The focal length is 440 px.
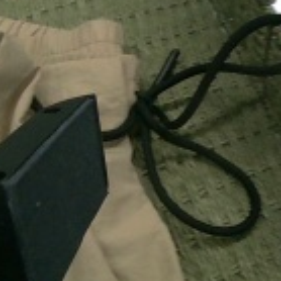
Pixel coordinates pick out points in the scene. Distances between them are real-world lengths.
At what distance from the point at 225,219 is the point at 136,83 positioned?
9.4cm

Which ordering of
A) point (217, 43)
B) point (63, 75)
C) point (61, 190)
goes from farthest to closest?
point (217, 43), point (63, 75), point (61, 190)

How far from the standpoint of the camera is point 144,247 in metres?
0.219

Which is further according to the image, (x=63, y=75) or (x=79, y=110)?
(x=63, y=75)

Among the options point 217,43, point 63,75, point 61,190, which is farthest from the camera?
point 217,43

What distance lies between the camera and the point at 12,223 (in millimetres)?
77

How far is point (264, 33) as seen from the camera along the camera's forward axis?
0.242m

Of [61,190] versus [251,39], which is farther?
[251,39]

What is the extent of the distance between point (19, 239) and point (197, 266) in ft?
0.585

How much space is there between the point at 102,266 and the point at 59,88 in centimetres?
9.8

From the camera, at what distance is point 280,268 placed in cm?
23.3

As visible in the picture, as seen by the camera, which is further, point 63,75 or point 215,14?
point 215,14

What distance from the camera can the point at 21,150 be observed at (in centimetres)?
8.5

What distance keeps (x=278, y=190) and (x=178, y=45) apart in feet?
0.408

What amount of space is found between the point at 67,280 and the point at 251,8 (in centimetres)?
17.4

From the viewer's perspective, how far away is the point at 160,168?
270mm

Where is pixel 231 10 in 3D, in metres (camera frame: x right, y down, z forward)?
(0.061, -0.087, 0.286)

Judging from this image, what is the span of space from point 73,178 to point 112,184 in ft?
0.444

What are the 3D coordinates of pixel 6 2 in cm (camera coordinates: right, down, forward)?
(-9.3, -9.9, 34.1)

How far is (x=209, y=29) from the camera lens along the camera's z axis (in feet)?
1.026

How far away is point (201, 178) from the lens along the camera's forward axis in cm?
26.3

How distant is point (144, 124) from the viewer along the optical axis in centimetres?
25.0

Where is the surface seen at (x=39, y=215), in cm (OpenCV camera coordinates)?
(-1.7, 1.3, 8.2)
